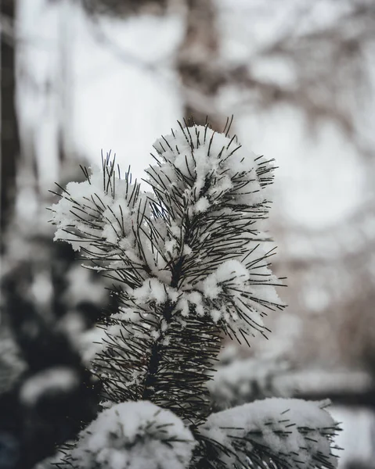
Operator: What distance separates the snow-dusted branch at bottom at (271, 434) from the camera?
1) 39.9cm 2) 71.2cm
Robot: 1) 39.9cm
